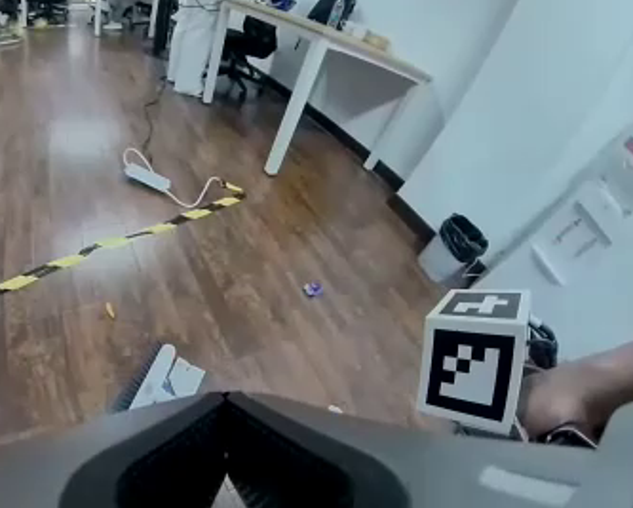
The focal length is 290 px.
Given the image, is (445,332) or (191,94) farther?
(191,94)

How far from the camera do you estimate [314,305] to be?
3.491 ft

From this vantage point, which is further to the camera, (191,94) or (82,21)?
(82,21)

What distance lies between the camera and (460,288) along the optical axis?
1672mm

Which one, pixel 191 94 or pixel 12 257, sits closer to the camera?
pixel 12 257

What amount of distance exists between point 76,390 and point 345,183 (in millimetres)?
1730

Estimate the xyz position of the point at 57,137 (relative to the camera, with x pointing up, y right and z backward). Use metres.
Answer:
(0.610, -1.231, -0.972)

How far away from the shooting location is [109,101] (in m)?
1.369

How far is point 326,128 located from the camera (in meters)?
2.383

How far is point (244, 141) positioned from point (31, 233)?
1.294m

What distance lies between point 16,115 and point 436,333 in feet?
6.689

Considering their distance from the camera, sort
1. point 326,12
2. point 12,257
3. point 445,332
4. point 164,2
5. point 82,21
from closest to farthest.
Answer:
point 445,332, point 12,257, point 326,12, point 164,2, point 82,21

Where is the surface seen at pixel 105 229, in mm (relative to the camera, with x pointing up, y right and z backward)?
(92, -729, -817)

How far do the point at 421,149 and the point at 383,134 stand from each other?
11.28 inches

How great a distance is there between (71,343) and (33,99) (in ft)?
5.620

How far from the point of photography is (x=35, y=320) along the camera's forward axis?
51.8 cm

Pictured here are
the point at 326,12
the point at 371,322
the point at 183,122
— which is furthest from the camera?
the point at 326,12

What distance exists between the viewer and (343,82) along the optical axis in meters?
2.168

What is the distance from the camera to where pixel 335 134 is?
2.325m

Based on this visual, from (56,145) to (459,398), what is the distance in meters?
1.624

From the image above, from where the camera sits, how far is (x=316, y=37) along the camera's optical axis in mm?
1068

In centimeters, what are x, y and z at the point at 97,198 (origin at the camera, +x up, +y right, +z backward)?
(22.6, -83.0, -87.9)

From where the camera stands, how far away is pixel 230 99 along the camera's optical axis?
6.746 ft
